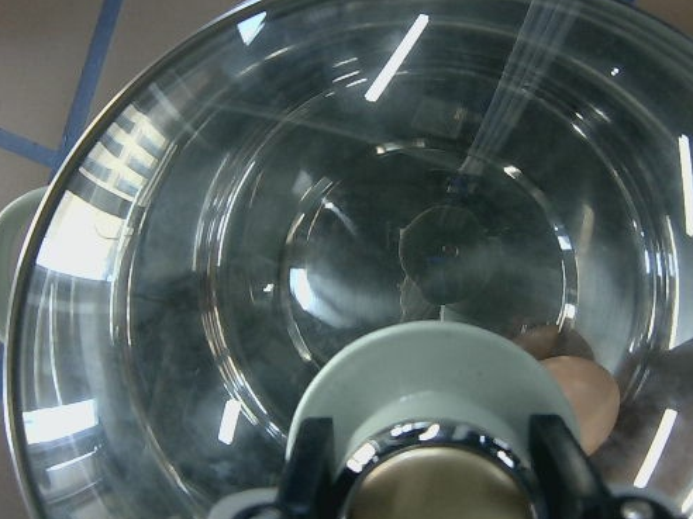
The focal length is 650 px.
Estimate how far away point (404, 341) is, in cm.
15.1
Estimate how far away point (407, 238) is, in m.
0.292
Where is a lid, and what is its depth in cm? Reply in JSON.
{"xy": [420, 135], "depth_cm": 27.2}
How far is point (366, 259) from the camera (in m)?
0.294
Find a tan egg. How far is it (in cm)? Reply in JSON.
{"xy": [589, 387], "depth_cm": 25.4}
